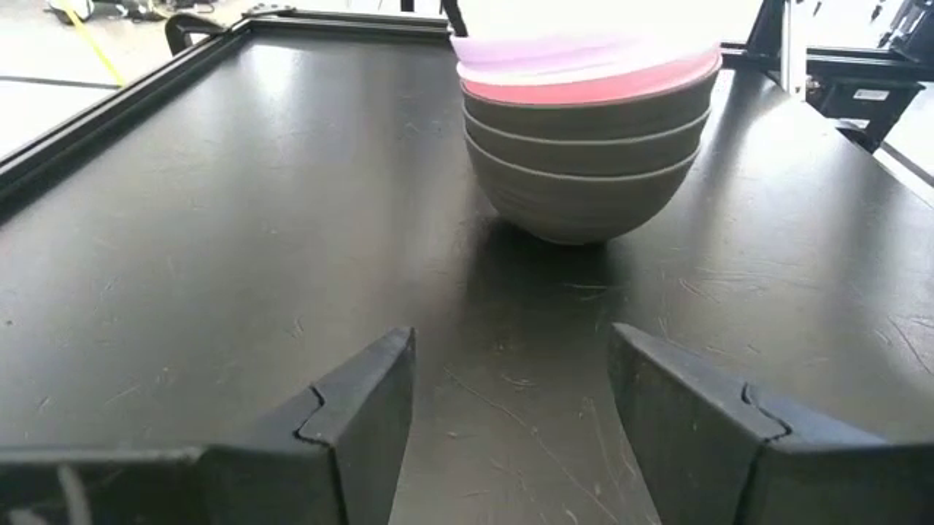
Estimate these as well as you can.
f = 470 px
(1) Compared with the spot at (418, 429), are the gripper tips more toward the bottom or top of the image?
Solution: top
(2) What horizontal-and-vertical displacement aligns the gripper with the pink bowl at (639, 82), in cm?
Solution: right 7, up 6
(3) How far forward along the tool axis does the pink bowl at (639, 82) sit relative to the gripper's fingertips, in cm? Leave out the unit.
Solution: 14
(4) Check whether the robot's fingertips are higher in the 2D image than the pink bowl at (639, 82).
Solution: no
